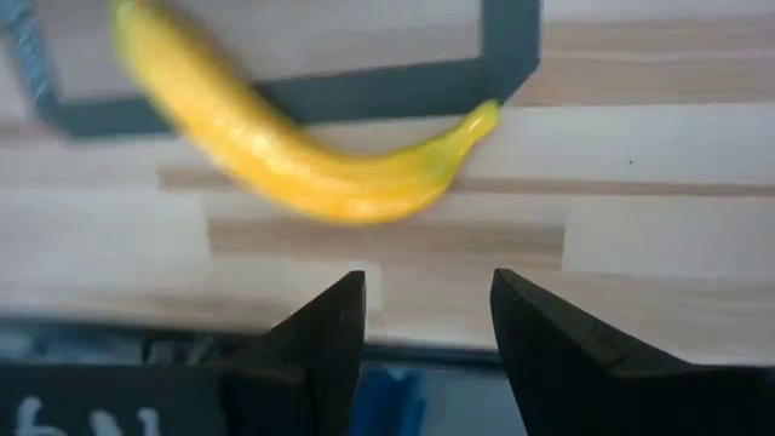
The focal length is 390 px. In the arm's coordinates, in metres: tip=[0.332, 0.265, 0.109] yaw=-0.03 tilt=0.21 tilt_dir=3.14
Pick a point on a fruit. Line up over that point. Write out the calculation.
Fruit: at (348, 188)
Spot straight below the gripper: (458, 180)
Offset right in the image ≈ -0.053 m
Offset up in the image ≈ 0.001 m
Image right, in the arm's axes = (cos(yaw), sin(yaw)) = (cos(-0.03), sin(-0.03)) = (1.000, -0.030)
Image up, in the arm's axes = (-sin(yaw), cos(yaw)) = (0.030, 1.000)
Move = offset right × image right + offset up × image up = -0.053 × (1.000, -0.030) + 0.001 × (0.030, 1.000) = (-0.053, 0.003) m
Target = tip + move = (0.332, 0.265) + (-0.053, 0.003) = (0.279, 0.268) m
Distance to move = √((-0.053)² + 0.003²) = 0.053 m
Already lined up (within 0.02 m)? 0.053 ≥ 0.02, so no
